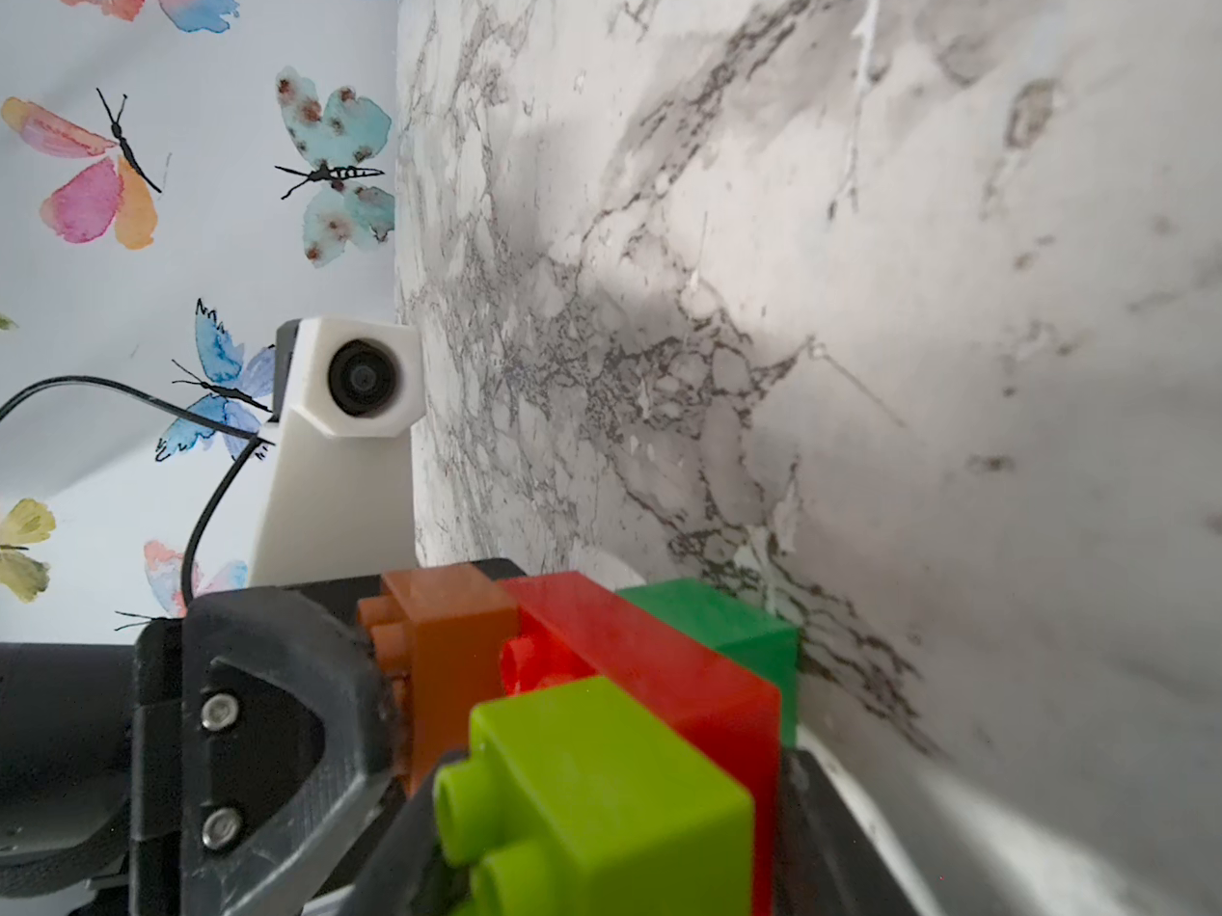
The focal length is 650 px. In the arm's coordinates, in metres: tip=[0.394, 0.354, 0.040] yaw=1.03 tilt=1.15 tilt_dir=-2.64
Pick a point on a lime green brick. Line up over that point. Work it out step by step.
Lime green brick: at (599, 826)
Spot straight below the gripper: (791, 745)
Offset right in the image ≈ 0.031 m (measured parallel to the ground, though from here the point appears left of the landing spot)
Offset up in the image ≈ 0.015 m (measured parallel to the ground, though from here the point appears below the landing spot)
Image right, in the arm's axes = (cos(yaw), sin(yaw)) = (cos(1.03), sin(1.03)) = (0.515, 0.857)
Image up, in the arm's axes = (-sin(yaw), cos(yaw)) = (-0.857, 0.515)
Move = offset right × image right + offset up × image up = 0.031 × (0.515, 0.857) + 0.015 × (-0.857, 0.515) = (0.003, 0.034) m
Target = tip + move = (0.394, 0.354) + (0.003, 0.034) = (0.397, 0.388) m
Distance to move = √(0.003² + 0.034²) = 0.034 m
Lined up before the move (within 0.02 m)? 0.034 ≥ 0.02, so no
